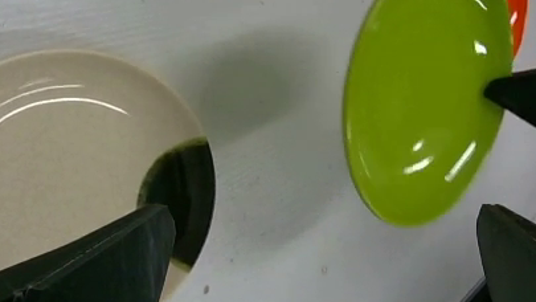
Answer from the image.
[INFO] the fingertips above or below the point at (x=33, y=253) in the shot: Above.
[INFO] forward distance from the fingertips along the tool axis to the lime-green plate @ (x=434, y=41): 15.0 cm.
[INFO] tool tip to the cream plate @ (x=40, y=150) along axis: 7.7 cm.
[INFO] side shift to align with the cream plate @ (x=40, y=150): Left 13.9 cm.
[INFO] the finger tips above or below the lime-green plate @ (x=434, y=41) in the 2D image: Below.
